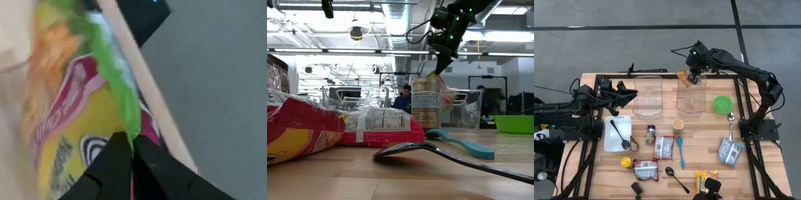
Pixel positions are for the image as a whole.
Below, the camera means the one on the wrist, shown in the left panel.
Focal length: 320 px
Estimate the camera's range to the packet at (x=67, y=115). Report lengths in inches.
About 5.2 in.
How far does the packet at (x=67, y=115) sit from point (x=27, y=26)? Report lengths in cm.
Best guess: 20.4 cm.
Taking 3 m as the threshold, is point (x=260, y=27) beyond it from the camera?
No.
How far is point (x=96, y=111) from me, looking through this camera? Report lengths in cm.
Roughly 11.9 cm.
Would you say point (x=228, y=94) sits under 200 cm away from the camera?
Yes.
